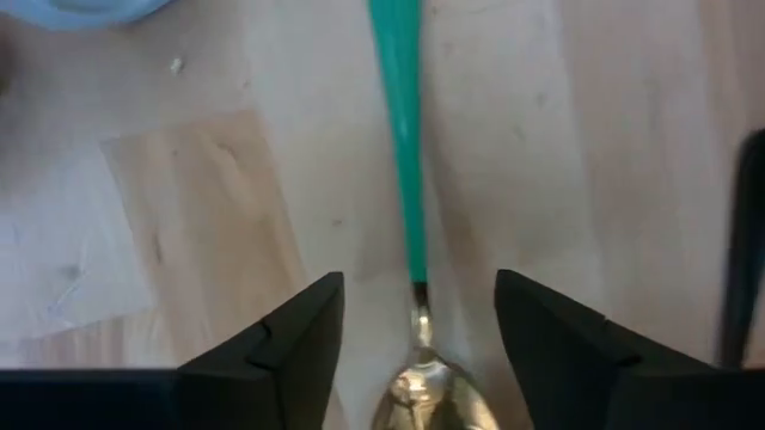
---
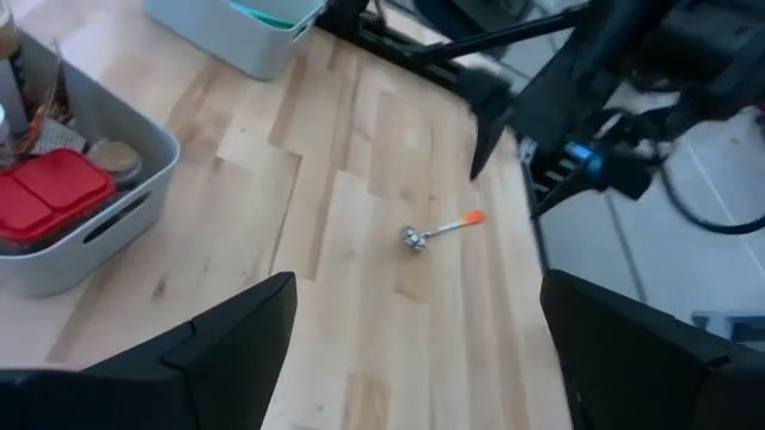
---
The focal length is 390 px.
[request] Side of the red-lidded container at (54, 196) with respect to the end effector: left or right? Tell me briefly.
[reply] For the red-lidded container at (54, 196), it's left.
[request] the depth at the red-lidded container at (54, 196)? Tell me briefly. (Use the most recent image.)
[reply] It's about 0.24 meters away.
